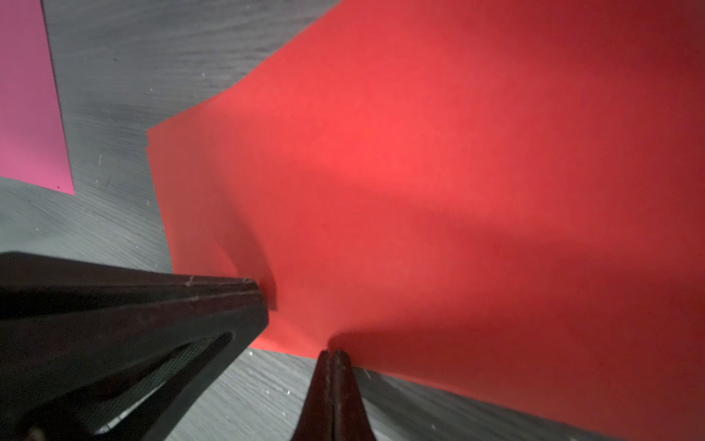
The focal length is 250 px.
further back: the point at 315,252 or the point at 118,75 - the point at 118,75
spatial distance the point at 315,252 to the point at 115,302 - 0.060 meters
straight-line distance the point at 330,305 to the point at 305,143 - 0.055 meters
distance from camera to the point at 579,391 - 0.063 meters
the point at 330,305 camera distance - 0.092 meters
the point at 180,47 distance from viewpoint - 0.107 meters
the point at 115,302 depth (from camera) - 0.070 meters
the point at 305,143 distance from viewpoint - 0.085 meters
